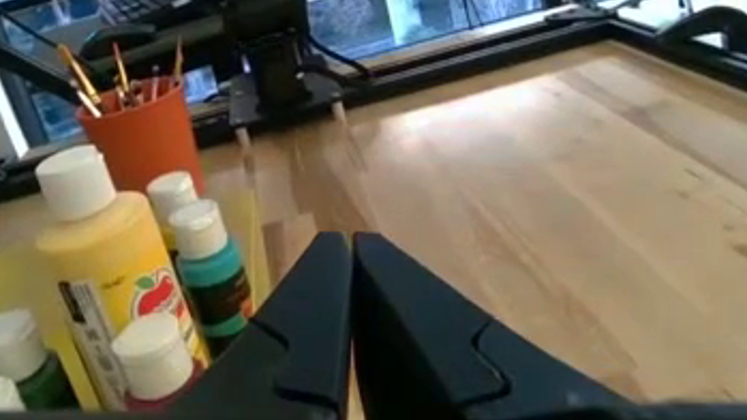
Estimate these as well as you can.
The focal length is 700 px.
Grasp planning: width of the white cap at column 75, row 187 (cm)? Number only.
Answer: 2.6
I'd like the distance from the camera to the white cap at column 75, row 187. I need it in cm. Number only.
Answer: 27.2
